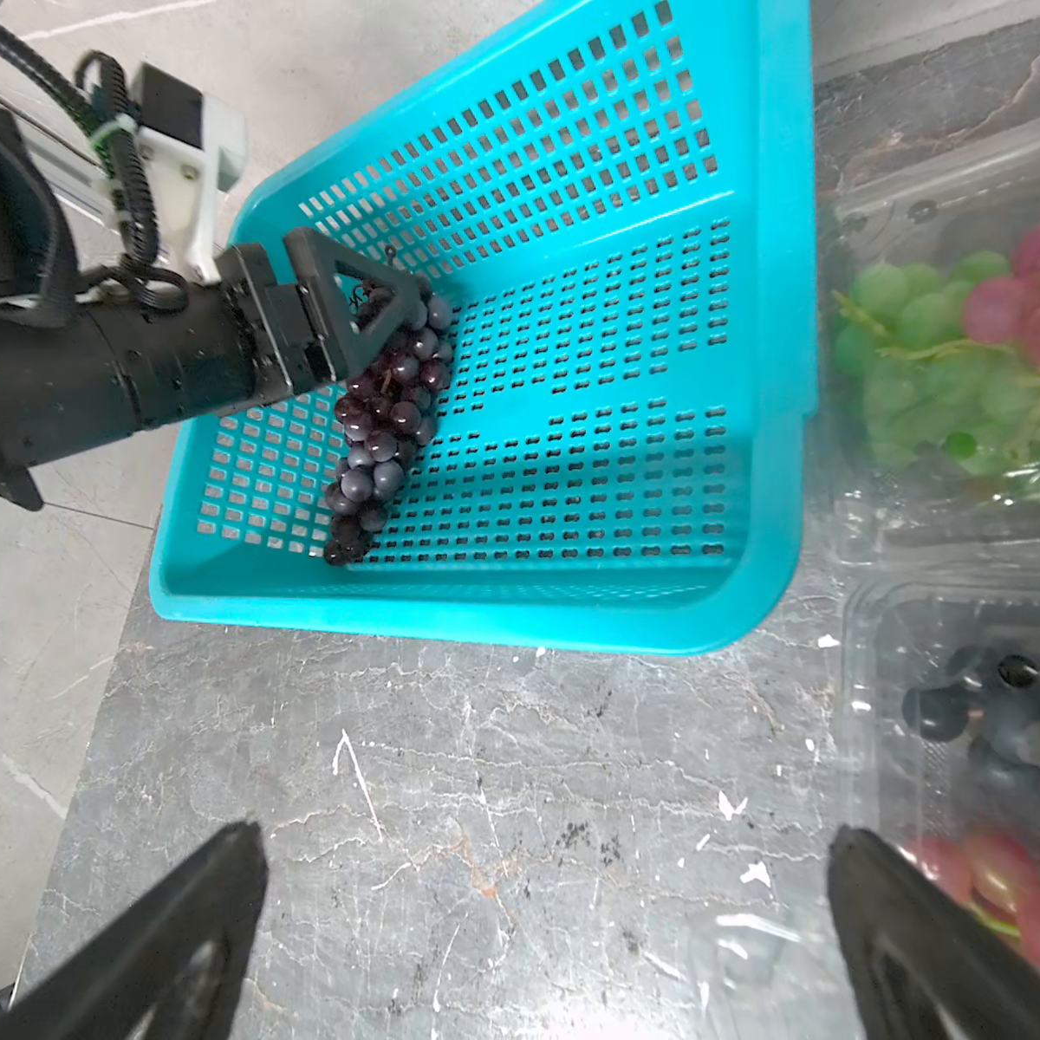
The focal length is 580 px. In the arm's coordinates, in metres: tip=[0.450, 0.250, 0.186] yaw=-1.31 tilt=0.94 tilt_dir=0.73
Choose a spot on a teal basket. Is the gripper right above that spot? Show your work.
Teal basket: at (588, 175)
Going straight down, the gripper lands at: (781, 792)
Error right in the picture ≈ -0.055 m
Error up in the picture ≈ 0.284 m
Picture right, in the arm's axes = (cos(yaw), sin(yaw)) = (cos(-1.31), sin(-1.31)) = (0.258, -0.966)
Picture up, in the arm's axes = (-sin(yaw), cos(yaw)) = (0.966, 0.258)
Move = error right × picture right + error up × picture up = -0.055 × (0.258, -0.966) + 0.284 × (0.966, 0.258) = (0.260, 0.126) m
New position = tip + move = (0.450, 0.250) + (0.260, 0.126) = (0.710, 0.376) m
Distance to move = √(0.260² + 0.126²) = 0.289 m
Lined up (within 0.02 m)? 0.289 ≥ 0.02, so no
